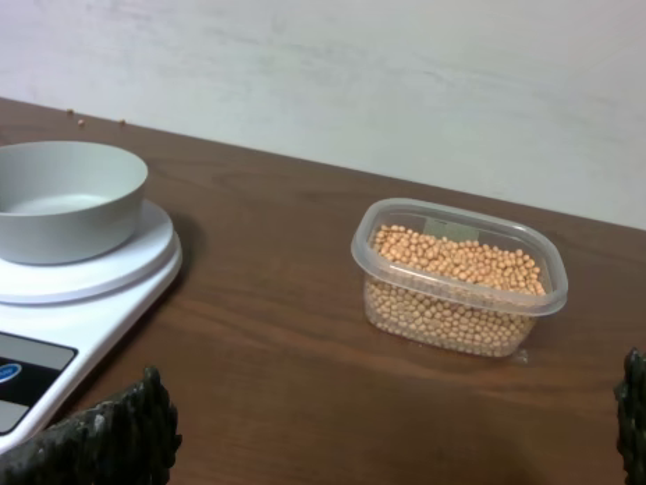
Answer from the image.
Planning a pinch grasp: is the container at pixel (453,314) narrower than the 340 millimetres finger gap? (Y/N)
Y
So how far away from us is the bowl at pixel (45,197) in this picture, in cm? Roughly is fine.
35 centimetres
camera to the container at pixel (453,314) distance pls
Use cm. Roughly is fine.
32 centimetres
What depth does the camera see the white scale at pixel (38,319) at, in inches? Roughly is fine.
11 inches
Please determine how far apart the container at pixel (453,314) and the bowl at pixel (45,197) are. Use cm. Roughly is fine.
33 centimetres
